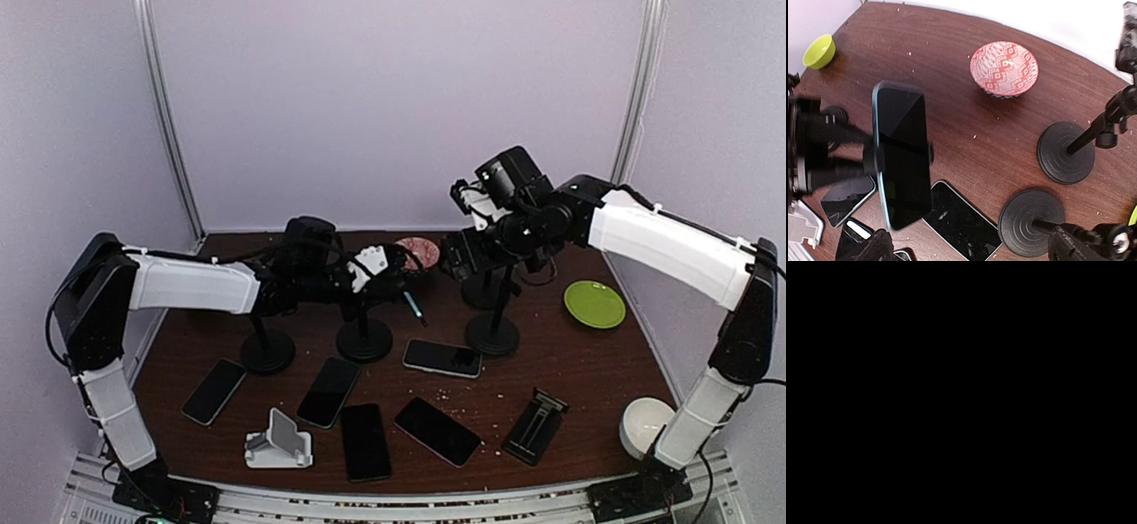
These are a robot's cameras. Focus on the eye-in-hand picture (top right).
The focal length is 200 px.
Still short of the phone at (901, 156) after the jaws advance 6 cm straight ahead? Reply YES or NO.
YES.
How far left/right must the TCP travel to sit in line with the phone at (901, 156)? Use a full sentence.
Centering the tool tip on the phone at (901, 156) calls for a sideways translation of 2.6 in to the left.
